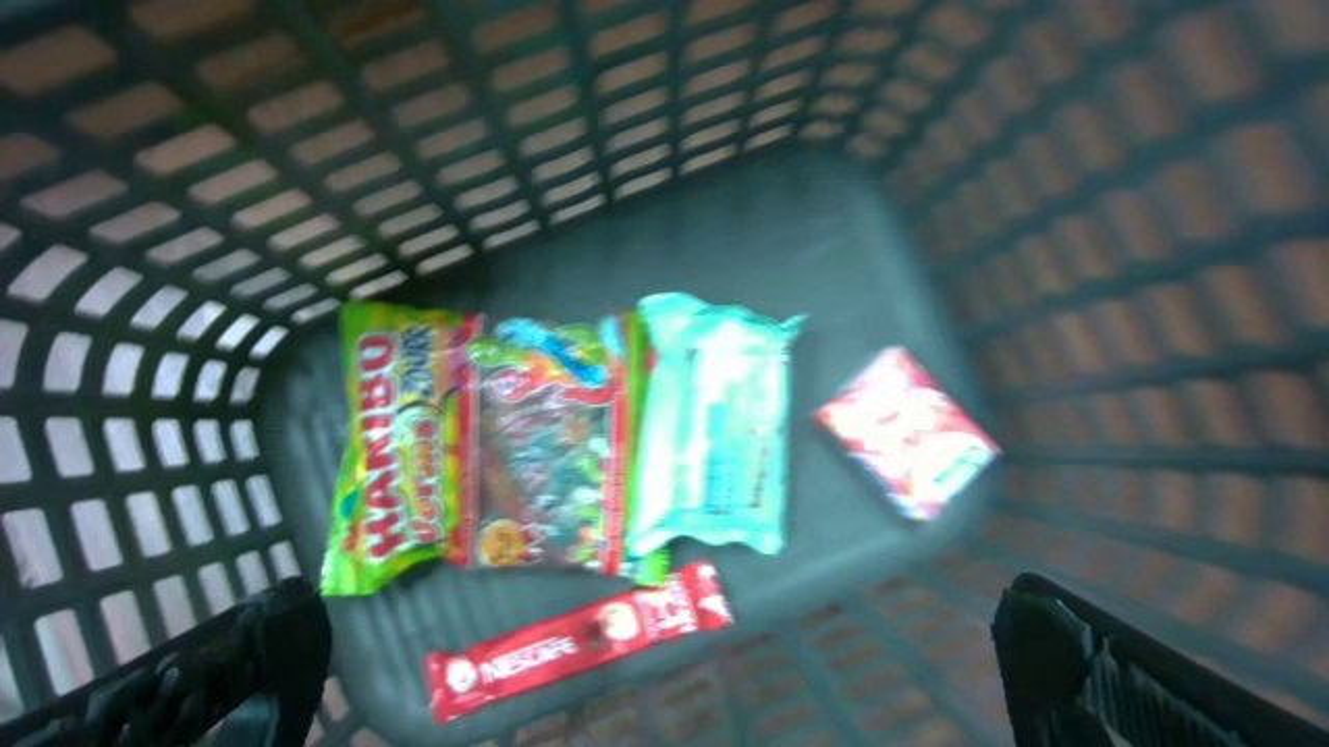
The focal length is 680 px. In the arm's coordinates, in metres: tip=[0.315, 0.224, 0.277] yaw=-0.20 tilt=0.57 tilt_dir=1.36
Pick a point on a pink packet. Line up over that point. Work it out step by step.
Pink packet: pixel (902, 426)
Going straight down, the gripper lands at: (660, 500)
Gap right in the picture ≈ 0.119 m
Gap up in the picture ≈ 0.036 m
Picture right, in the arm's axes = (cos(yaw), sin(yaw)) = (cos(-0.20), sin(-0.20)) = (0.980, -0.199)
Picture up, in the arm's axes = (-sin(yaw), cos(yaw)) = (0.199, 0.980)
Move = gap right × picture right + gap up × picture up = 0.119 × (0.980, -0.199) + 0.036 × (0.199, 0.980) = (0.124, 0.012) m
Goal = tip + move = (0.315, 0.224) + (0.124, 0.012) = (0.439, 0.236) m
Distance to move = √(0.124² + 0.012²) = 0.125 m
Lined up already (within 0.02 m)? 0.125 ≥ 0.02, so no
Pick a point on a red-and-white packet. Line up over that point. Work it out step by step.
Red-and-white packet: pixel (561, 646)
Going straight down, the gripper lands at: (660, 500)
Gap right in the picture ≈ -0.049 m
Gap up in the picture ≈ -0.075 m
Picture right, in the arm's axes = (cos(yaw), sin(yaw)) = (cos(-0.20), sin(-0.20)) = (0.980, -0.199)
Picture up, in the arm's axes = (-sin(yaw), cos(yaw)) = (0.199, 0.980)
Move = gap right × picture right + gap up × picture up = -0.049 × (0.980, -0.199) + (-0.075) × (0.199, 0.980) = (-0.063, -0.064) m
Goal = tip + move = (0.315, 0.224) + (-0.063, -0.064) = (0.252, 0.160) m
Distance to move = √((-0.063)² + (-0.064)²) = 0.090 m
Lined up already (within 0.02 m)? 0.090 ≥ 0.02, so no
